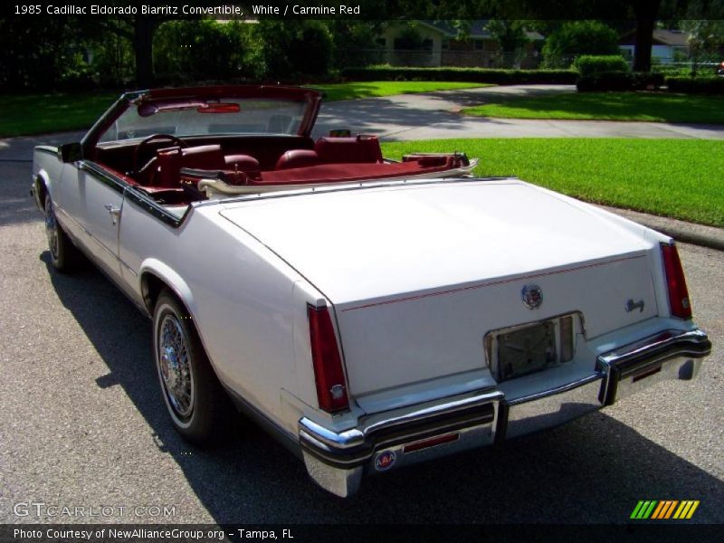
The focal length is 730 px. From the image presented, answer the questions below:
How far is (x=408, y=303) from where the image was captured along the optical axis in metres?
2.62

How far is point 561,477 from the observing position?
3.24 meters

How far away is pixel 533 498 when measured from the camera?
10.1ft

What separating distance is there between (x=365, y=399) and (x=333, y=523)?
0.67 meters

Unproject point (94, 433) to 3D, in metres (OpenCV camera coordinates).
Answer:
(-1.28, 0.78, 3.52)

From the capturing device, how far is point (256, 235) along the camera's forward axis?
9.67 ft

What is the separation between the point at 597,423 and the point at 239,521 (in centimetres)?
187

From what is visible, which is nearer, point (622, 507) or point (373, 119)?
point (622, 507)

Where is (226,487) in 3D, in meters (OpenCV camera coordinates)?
(-0.58, 0.92, 3.12)

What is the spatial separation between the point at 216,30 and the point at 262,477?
93.4 feet

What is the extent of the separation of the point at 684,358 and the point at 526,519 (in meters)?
0.98

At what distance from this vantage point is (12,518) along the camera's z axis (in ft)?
9.45

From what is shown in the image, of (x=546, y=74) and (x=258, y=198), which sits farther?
(x=546, y=74)

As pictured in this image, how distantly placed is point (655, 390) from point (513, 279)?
1751 millimetres

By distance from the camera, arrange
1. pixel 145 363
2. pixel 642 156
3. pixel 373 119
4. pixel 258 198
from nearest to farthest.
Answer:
pixel 258 198
pixel 145 363
pixel 642 156
pixel 373 119

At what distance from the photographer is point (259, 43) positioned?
3103 centimetres

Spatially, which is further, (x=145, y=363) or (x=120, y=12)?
(x=120, y=12)

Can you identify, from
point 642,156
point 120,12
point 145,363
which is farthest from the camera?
point 120,12

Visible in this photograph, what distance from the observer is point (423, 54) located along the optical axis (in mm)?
47812

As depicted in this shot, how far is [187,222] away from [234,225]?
1.09 feet

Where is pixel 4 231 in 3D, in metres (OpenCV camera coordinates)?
(-3.48, -0.39, 7.12)

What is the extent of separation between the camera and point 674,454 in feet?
11.2

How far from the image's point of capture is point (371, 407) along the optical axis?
2520 mm
